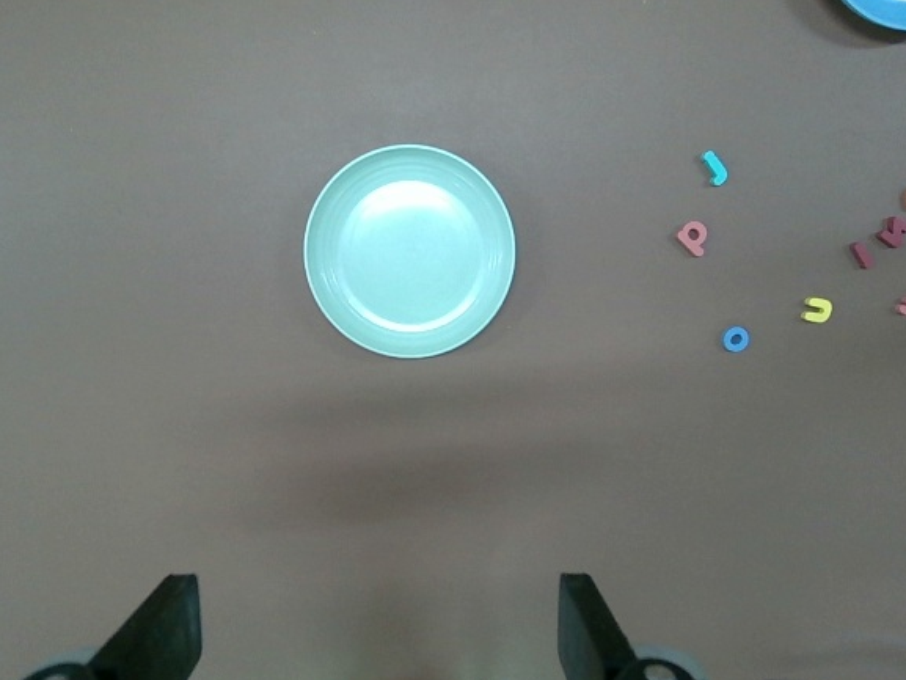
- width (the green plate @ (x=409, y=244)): 19.5 cm
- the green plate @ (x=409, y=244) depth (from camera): 58.3 cm
